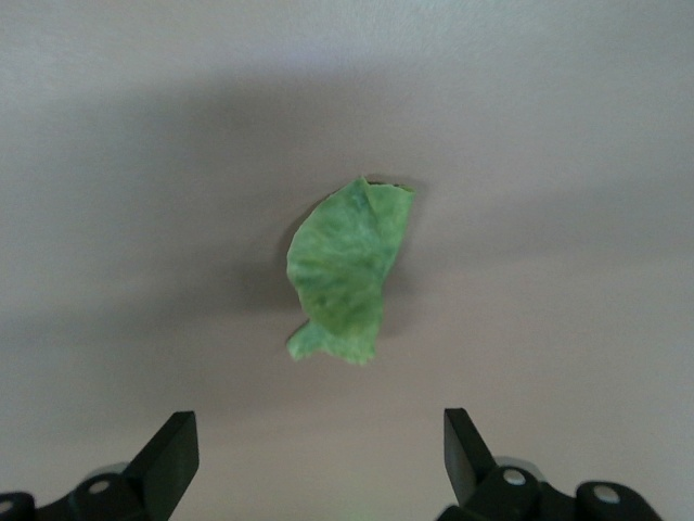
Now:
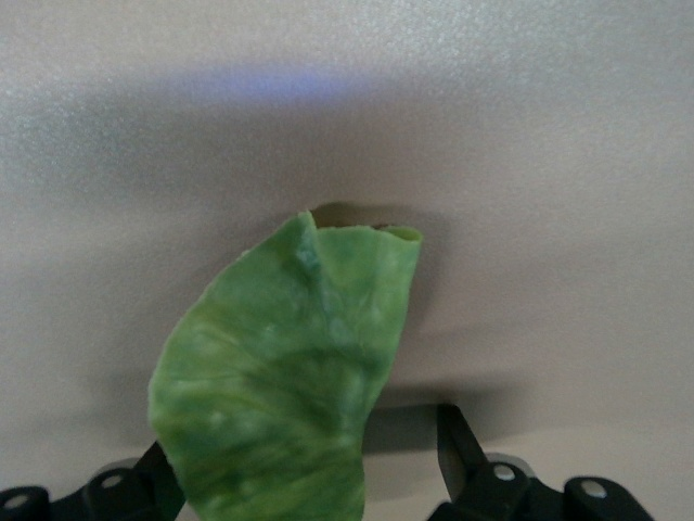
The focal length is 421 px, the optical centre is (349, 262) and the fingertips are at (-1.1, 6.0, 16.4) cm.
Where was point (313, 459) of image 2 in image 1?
[358, 293]
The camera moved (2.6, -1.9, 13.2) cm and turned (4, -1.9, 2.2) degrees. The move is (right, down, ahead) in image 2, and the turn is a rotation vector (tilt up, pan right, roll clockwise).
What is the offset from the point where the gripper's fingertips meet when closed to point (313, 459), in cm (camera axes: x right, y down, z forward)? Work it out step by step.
Same point in image 1: (358, 293)
Lens distortion: small
With the camera's turn undone = (358, 293) rotated by (-4, 1.9, -2.2) degrees = (374, 322)
Parallax in y = 322 - 459 = -137 px
Pixels from centre = 322 - 262 = 60 px
Depth = (focal length × move down - pixels from centre × move ahead) / parallax = (421 × (-1.9) - 60 × 13.2) / (-137) = (-799.9 - 792) / (-137) = -1591.9 / (-137) = 11.6 cm
Right of the camera = (x - centre x) × depth / focal length = (313 - 349) × 11.6 / 421 = -1.0 cm
Down from the camera = (y - centre y) × depth / focal length = (459 - 262) × 11.6 / 421 = 5.4 cm
From the fingertips = (right, down, depth) - fingertips = (-1.0, 5.4, 11.6) - (-1.1, 6.0, 16.4) = (0.1, -0.6, -4.8) cm
Would closing now pinch that exact spot? maybe
